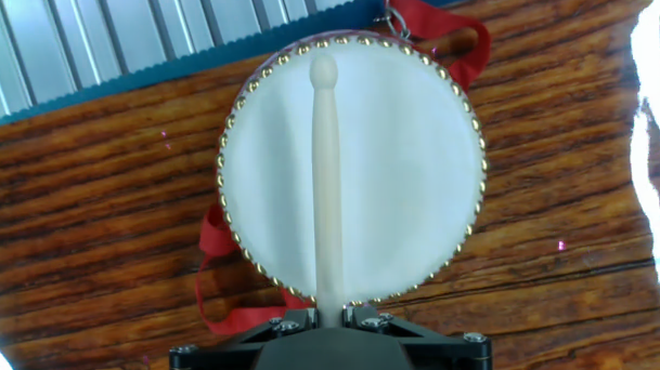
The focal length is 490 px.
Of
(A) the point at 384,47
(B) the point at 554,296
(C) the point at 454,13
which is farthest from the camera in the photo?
(B) the point at 554,296

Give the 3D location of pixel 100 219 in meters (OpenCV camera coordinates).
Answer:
(-0.193, 0.029, 0.414)

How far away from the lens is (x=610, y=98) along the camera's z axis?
0.402 metres

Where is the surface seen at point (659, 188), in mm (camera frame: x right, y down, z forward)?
(277, 3, 410)

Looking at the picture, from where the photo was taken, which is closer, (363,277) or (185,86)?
(363,277)

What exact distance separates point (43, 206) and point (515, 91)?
402mm

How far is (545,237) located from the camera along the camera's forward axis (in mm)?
415

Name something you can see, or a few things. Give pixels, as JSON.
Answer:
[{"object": "pale wooden drumstick", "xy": [326, 185]}]

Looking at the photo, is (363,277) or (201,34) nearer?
(363,277)

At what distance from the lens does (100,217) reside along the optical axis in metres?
0.414

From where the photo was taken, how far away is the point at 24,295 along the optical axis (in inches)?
16.60

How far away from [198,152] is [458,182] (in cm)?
21.9

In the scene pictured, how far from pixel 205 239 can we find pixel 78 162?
5.20 inches

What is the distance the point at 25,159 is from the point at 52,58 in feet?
0.282

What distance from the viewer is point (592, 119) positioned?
404 millimetres

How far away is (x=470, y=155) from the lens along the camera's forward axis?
0.293 m

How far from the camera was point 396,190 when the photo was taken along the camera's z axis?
0.294 m

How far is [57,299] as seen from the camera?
422 mm
